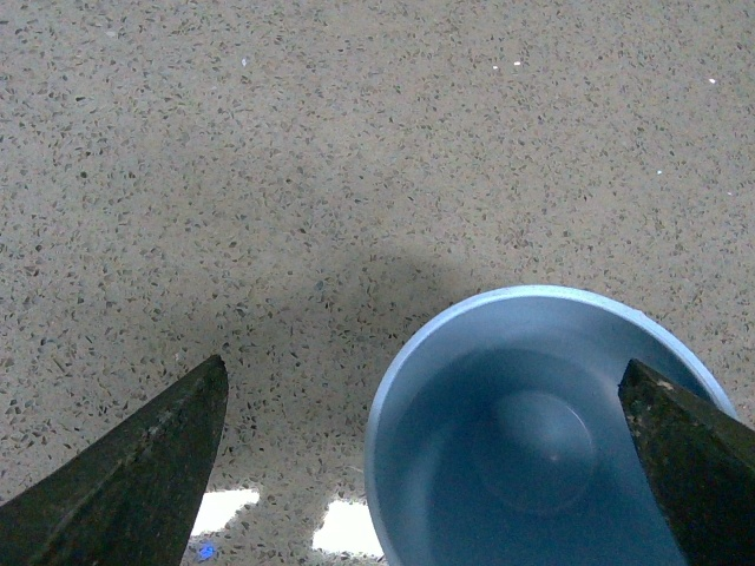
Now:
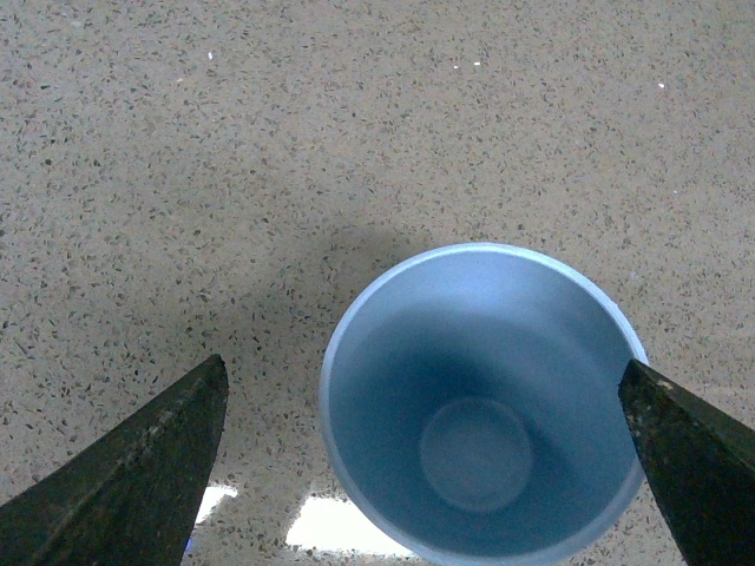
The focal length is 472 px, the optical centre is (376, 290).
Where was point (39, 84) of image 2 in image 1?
[74, 96]
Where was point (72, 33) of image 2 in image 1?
[106, 43]
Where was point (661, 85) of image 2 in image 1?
[712, 80]
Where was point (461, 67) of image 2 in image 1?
[501, 68]
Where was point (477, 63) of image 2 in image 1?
[517, 62]
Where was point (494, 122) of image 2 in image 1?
[537, 123]
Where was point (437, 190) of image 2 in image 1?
[478, 196]
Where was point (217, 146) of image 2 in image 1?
[252, 155]
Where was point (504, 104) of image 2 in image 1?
[546, 105]
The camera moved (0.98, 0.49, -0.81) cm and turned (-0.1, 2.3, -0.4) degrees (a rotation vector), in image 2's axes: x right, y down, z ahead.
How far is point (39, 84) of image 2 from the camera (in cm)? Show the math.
Match in image 1: (74, 96)
Lens distortion: small
Corrected for the turn = (74, 96) rotated by (0.1, -2.3, 0.4) degrees = (48, 88)
Parallax in x = 48 − 39 = 9 px, too small to triangulate
Depth by eye ≈ 20.3 cm
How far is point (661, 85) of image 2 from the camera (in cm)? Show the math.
Match in image 1: (712, 80)
Lens distortion: small
Corrected for the turn = (712, 80) rotated by (0.1, -2.3, 0.4) degrees = (686, 87)
Parallax in x = 686 − 661 = 25 px
Pixels from centre = 686 − 376 = 310 px
Depth = (focal length × move right − pixels from centre × move ahead) / parallax = (472 × 0.98 − 310 × (-0.81)) / 25 = (462.56 − (-251.1)) / 25 = 713.66 / 25 = 28.5 cm
